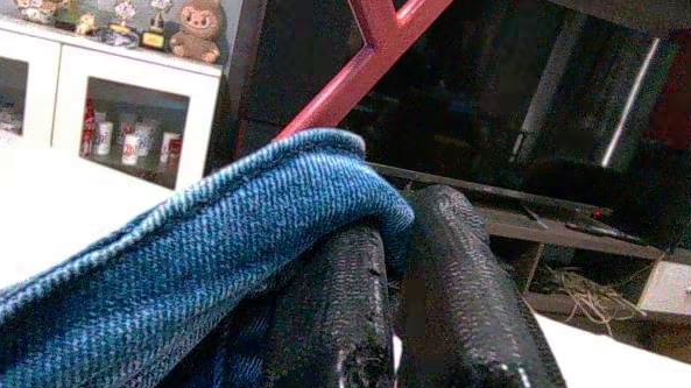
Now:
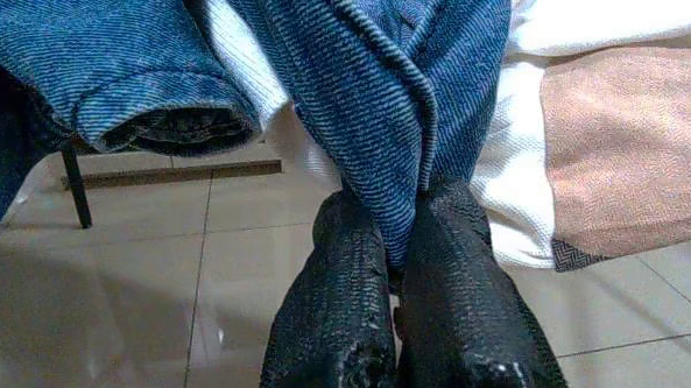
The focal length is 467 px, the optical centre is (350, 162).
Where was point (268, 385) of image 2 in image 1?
on the gripper
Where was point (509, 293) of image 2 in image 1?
on the gripper
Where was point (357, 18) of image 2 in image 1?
moved
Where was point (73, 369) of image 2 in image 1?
out of view
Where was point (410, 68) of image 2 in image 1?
moved
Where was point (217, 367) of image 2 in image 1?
out of view
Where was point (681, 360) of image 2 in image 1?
out of view
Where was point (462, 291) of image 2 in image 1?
on the gripper
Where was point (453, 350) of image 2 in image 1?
on the gripper
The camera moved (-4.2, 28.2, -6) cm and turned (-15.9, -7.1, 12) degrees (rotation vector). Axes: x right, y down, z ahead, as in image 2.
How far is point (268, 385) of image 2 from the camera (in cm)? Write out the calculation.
Match in image 1: it moves with the camera, so can't triangulate
Depth by eye ~ 6.1 cm
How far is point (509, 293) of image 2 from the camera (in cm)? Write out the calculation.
Match in image 1: it moves with the camera, so can't triangulate
Depth by eye ~ 6.4 cm
